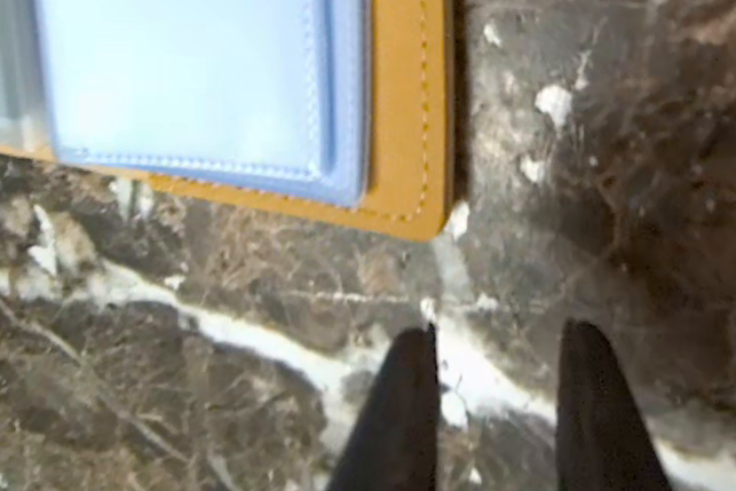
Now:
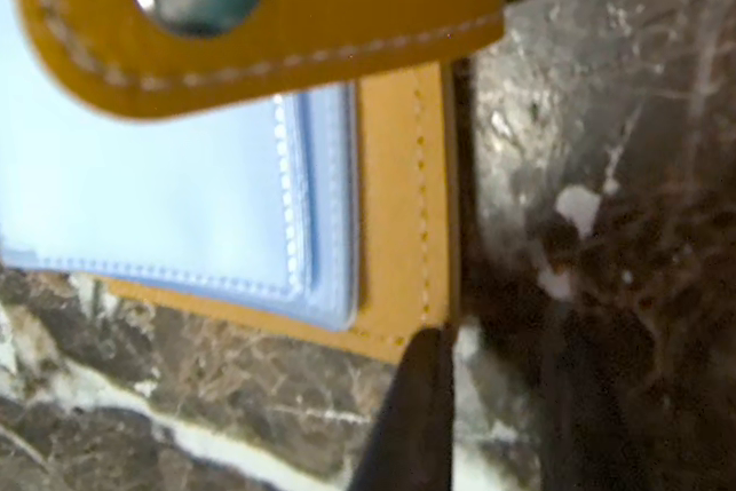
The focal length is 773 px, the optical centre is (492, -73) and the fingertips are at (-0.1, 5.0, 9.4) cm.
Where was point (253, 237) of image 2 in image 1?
[279, 126]
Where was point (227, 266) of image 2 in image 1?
[255, 153]
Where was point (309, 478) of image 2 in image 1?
[317, 355]
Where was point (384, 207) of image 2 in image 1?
[391, 101]
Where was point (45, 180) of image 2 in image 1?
[101, 85]
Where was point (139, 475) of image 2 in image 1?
[164, 363]
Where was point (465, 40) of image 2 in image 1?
out of view
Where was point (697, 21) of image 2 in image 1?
out of view
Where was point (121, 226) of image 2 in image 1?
[164, 120]
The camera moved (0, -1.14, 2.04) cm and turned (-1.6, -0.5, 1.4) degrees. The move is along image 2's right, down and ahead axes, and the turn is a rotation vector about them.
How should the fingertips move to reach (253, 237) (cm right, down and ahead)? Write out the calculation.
In image 1: (279, 126)
Lens distortion: small
With the camera's turn undone = (279, 126) rotated by (1.6, 0.5, -1.4) degrees = (292, 108)
Shift in y = 108 - 237 = -129 px
Pixels from centre = 108 - (-73) = 181 px
Depth = (focal length * move down - pixels from centre * move ahead) / shift = (773 * (-1.14) - 181 * 2.04) / (-129) = (-881.22 - 369.24) / (-129) = -1250.46 / (-129) = 9.7 cm
Right of the camera ≈ -3.0 cm
Down from the camera ≈ 3.6 cm
Offset = (right, down, depth) - fingertips = (-3.0, 3.6, 9.7) - (-0.1, 5.0, 9.4) = (-2.9, -1.4, 0.3) cm
Would closing now pinch that exact spot? maybe
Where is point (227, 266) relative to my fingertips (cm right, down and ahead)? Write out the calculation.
In image 1: (255, 153)
Lens distortion: small
With the camera's turn undone = (255, 153) rotated by (1.6, 0.5, -1.4) degrees = (269, 135)
Shift in y = 135 - 266 = -131 px
Pixels from centre = 135 - (-73) = 208 px
Depth = (focal length * move down - pixels from centre * move ahead) / shift = (773 * (-1.14) - 208 * 2.04) / (-131) = (-881.22 - 424.32) / (-131) = -1305.54 / (-131) = 10.0 cm
Right of the camera ≈ -3.4 cm
Down from the camera ≈ 4.1 cm
Offset = (right, down, depth) - fingertips = (-3.4, 4.1, 10.0) - (-0.1, 5.0, 9.4) = (-3.3, -0.9, 0.6) cm
Would closing now pinch that exact spot? maybe
